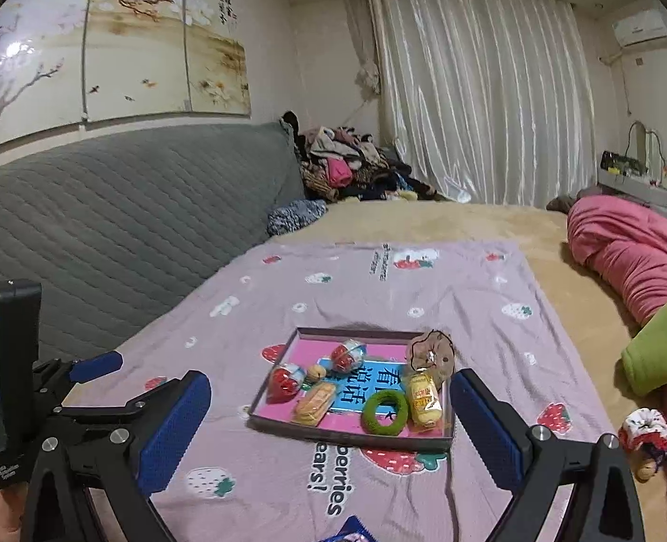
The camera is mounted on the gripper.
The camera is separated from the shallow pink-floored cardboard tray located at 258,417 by 0.387 metres.
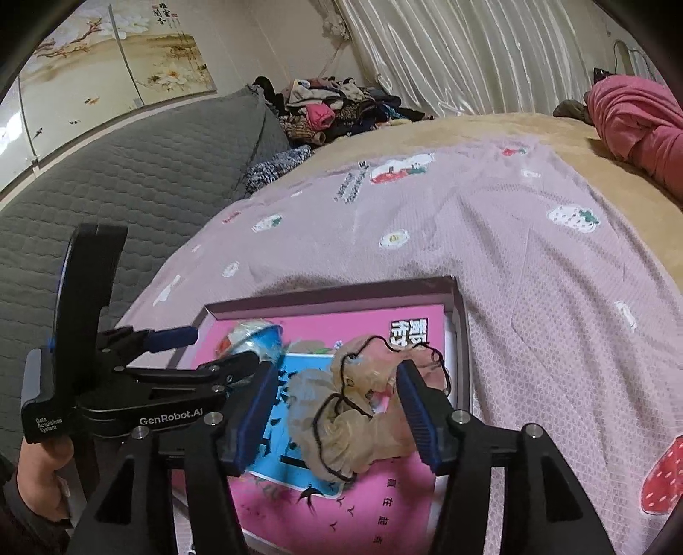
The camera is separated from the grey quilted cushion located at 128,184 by 0.585 metres.
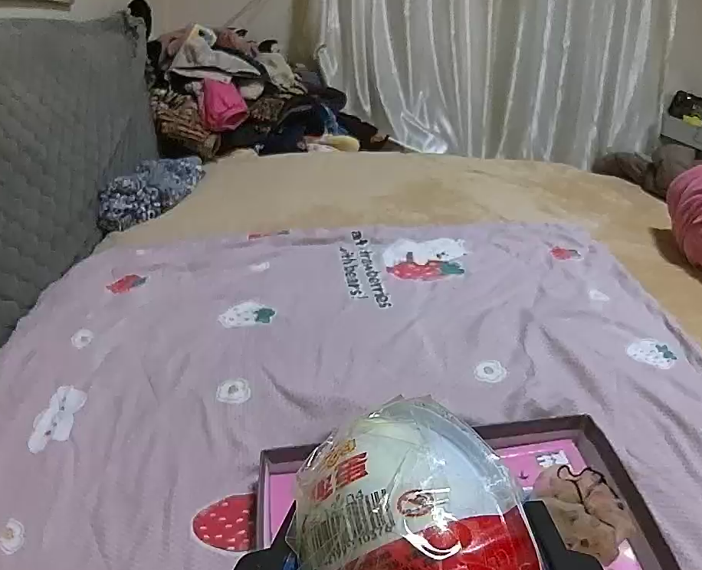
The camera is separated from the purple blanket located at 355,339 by 0.545 metres.
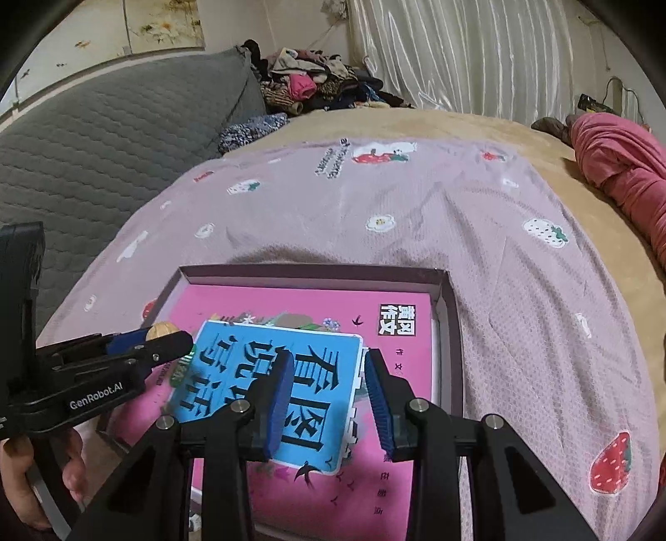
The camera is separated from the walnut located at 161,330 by 0.165 metres.
